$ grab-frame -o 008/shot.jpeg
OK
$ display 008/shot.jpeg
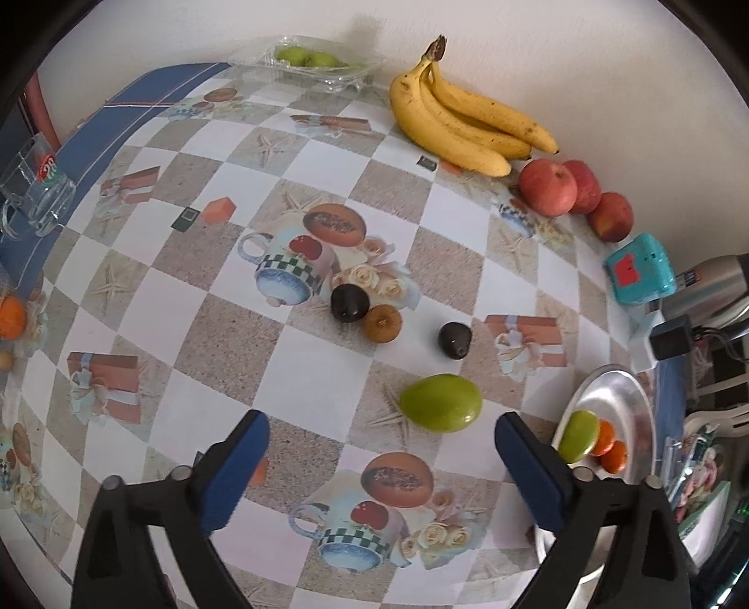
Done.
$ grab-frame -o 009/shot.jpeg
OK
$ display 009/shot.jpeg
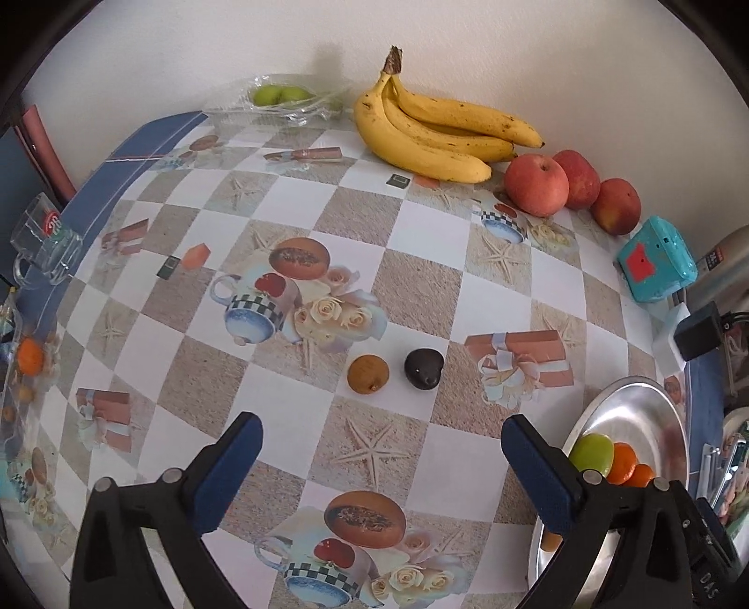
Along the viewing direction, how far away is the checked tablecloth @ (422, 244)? 23.4 cm.
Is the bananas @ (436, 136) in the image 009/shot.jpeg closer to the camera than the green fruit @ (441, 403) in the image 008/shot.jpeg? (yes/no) No.
